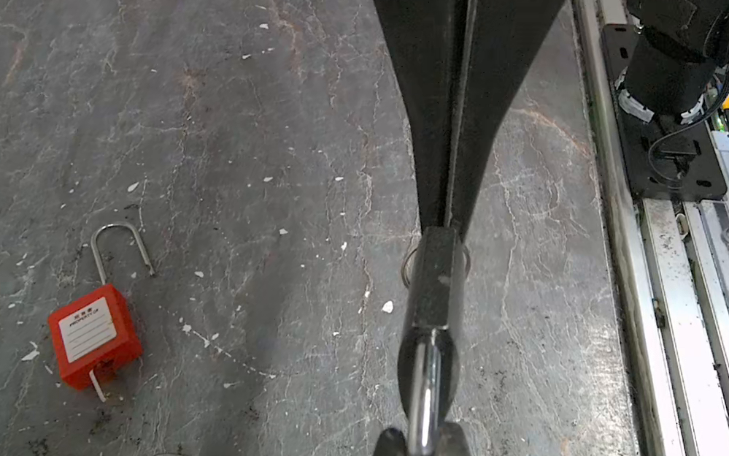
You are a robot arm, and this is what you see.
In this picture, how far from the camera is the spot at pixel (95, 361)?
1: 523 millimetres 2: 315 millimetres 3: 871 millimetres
2

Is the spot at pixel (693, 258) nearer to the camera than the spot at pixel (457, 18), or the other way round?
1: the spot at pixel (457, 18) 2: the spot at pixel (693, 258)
1

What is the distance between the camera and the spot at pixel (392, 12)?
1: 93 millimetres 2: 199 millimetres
1

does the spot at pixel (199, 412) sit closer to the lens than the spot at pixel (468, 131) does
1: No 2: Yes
1

